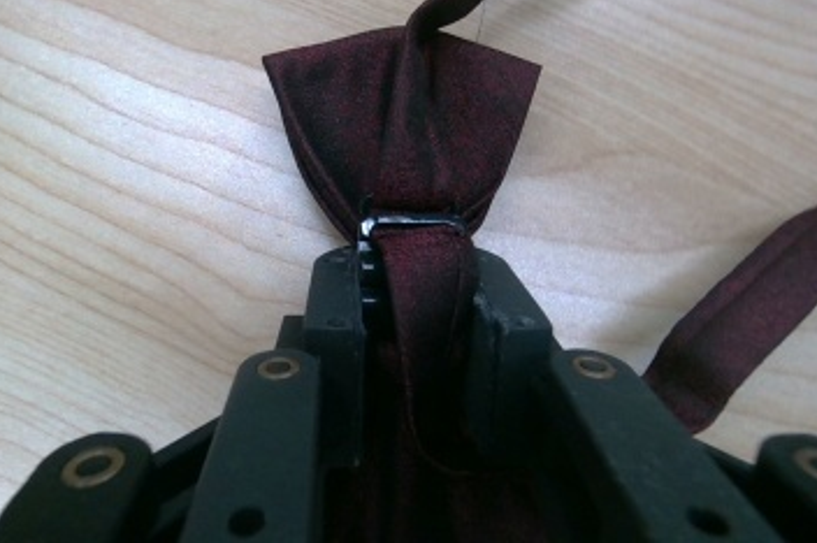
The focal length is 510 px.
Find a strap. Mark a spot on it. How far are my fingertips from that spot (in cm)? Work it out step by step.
Where the fingertips would meet: at (405, 293), depth ≈ 11.2 cm
Strap: at (755, 300), depth ≈ 9.5 cm
Ahead = object depth - fingertip depth = 9.5 - 11.2 = -1.7 cm
Right of the fingertips ≈ 6.5 cm
Down from the fingertips ≈ 0.0 cm
Distance = √(ahead² + right² + down²) = √((-1.7)² + 6.5² + 0.0²) = 6.7 cm
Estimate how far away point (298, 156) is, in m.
0.095
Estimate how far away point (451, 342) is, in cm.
8.4
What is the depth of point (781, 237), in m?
0.103
